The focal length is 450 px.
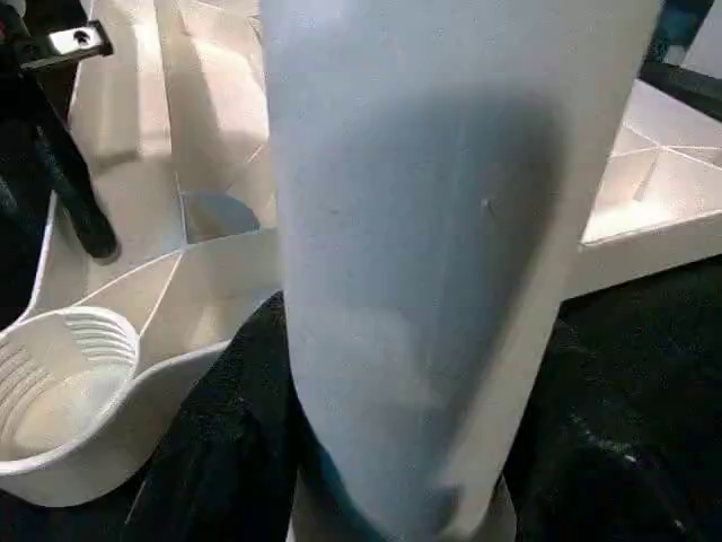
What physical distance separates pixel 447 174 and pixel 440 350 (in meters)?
0.02

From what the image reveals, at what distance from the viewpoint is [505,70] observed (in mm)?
42

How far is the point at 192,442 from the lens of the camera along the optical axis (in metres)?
0.06

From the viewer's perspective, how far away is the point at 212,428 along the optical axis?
0.198 feet

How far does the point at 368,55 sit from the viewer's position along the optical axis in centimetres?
4.3

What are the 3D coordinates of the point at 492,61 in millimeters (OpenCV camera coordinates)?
(12, -20, 41)

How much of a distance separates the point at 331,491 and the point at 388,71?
65 mm

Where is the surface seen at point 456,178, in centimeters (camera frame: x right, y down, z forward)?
(1.0, -1.0, 4.6)

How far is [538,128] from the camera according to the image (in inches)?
1.76

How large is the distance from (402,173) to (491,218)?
11 mm

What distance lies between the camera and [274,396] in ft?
0.23

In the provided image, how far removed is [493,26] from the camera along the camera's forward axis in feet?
0.13

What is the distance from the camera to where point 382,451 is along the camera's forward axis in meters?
0.07

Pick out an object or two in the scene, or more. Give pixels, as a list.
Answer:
- empty socket [62,373]
